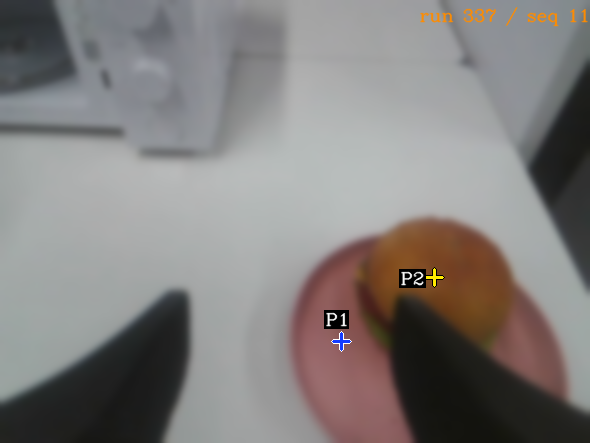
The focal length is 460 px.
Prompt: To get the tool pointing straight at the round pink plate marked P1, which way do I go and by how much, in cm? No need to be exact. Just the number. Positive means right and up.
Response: (+4, -15)

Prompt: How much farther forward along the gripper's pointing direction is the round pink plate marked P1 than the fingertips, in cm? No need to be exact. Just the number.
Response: 19

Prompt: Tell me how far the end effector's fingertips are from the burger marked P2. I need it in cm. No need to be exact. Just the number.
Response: 19

